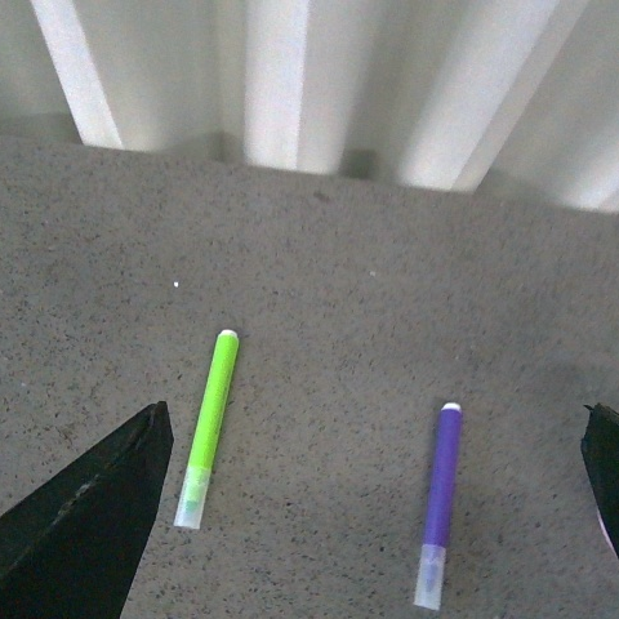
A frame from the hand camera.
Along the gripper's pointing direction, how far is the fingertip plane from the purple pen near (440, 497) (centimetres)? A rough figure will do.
16 centimetres.
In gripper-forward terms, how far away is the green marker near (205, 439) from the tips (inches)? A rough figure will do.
7 inches.
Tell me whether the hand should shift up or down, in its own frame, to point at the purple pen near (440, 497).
Down.
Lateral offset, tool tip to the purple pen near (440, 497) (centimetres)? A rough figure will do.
Right 7 centimetres.
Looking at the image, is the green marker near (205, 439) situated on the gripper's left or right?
Left.
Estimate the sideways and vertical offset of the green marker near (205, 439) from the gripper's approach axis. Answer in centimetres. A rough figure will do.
Left 9 centimetres, then down 17 centimetres.
